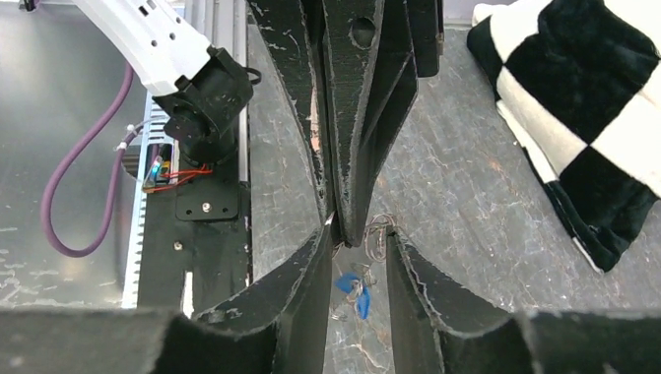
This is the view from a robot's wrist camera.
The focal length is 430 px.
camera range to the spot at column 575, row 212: 21.2 in
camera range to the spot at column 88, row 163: 20.6 in
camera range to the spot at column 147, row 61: 15.2 in
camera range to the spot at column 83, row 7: 14.1 in
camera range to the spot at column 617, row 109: 18.5 in
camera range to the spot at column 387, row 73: 6.5 in
